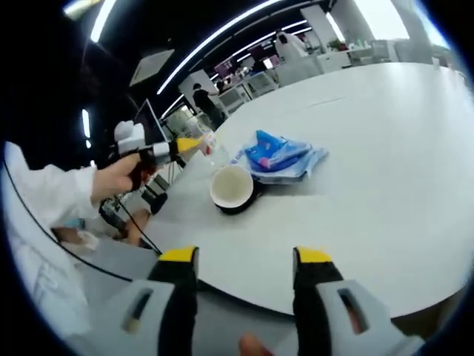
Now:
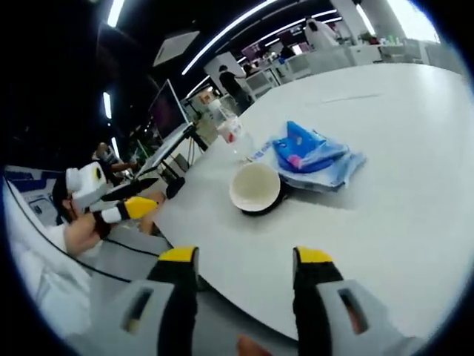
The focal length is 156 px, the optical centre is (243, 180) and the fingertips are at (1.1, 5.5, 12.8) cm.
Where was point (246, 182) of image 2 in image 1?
[223, 183]
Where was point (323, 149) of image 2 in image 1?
[287, 148]
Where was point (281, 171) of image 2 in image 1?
[253, 172]
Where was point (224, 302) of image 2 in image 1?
[220, 295]
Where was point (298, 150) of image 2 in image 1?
[267, 154]
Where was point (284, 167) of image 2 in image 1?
[256, 169]
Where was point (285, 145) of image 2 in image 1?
[256, 152]
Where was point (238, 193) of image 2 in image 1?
[218, 193]
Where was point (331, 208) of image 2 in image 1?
[298, 198]
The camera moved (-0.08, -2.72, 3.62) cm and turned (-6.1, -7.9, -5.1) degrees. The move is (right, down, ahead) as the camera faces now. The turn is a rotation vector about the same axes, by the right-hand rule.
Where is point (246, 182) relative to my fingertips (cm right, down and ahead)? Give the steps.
In image 1: (223, 183)
Lens distortion: small
Corrected for the turn = (223, 183) rotated by (6.1, 7.9, 5.1) degrees = (245, 166)
Shift in y = 166 - 182 = -16 px
Pixels from centre = 166 - 180 = -14 px
Depth = (focal length × move down - pixels from centre × move ahead) / shift = (156 × (-2.72) - (-14) × 3.62) / (-16) = (-424.32 - (-50.68)) / (-16) = -373.64 / (-16) = 23.4 cm
Right of the camera = (x - centre x) × depth / focal length = (246 - 243) × 23.4 / 156 = 0.4 cm
Down from the camera = (y - centre y) × depth / focal length = (182 - 180) × 23.4 / 156 = 0.3 cm
From the fingertips = (right, down, depth) - fingertips = (0.4, 0.3, 23.4) - (1.1, 5.5, 12.8) = (-0.7, -5.2, 10.6) cm
Would the fingertips close on that exact spot? no
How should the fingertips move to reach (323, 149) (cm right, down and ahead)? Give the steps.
In image 1: (287, 148)
Lens distortion: too large to triangulate
Estimated depth ≈ 21.0 cm
Right of the camera ≈ 12.1 cm
Down from the camera ≈ -4.6 cm
From the fingertips = (right, down, depth) - fingertips = (12.1, -4.6, 21.0) - (1.1, 5.5, 12.8) = (11.0, -10.1, 8.2) cm
Would the fingertips close on that exact spot? no
